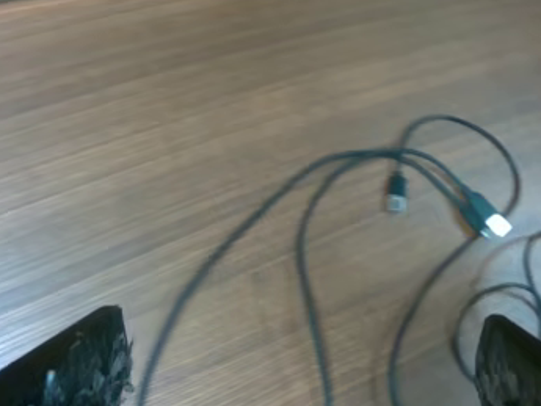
How far to the left or right of where the gripper is pointing is the small plug near (397, 181)?
A. right 0.075 m
B. left 0.075 m
-> A
The small plug near (397, 181) is how far from the camera?
A. 1.649 m
B. 0.846 m
C. 3.214 m
D. 0.434 m
-> D
